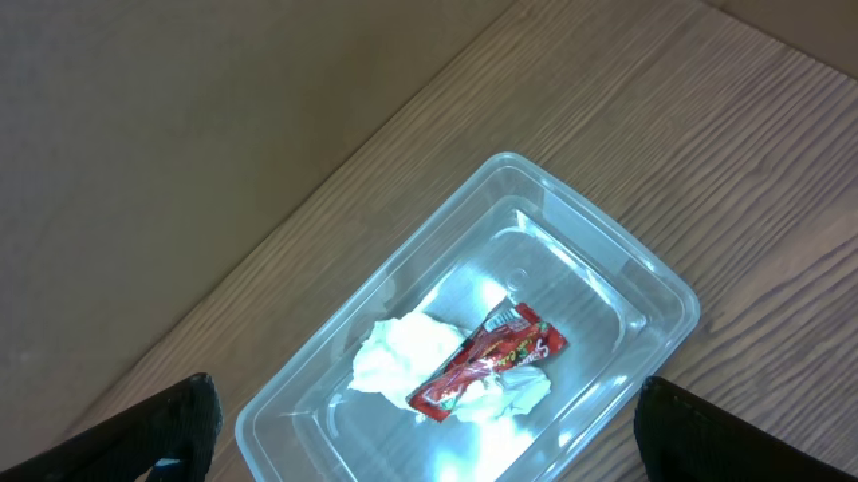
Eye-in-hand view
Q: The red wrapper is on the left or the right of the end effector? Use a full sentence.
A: Relative to the gripper, the red wrapper is on the right.
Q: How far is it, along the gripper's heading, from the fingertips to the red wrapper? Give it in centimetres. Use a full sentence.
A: For the fingertips to be even with the red wrapper, the arm must advance 22.3 cm.
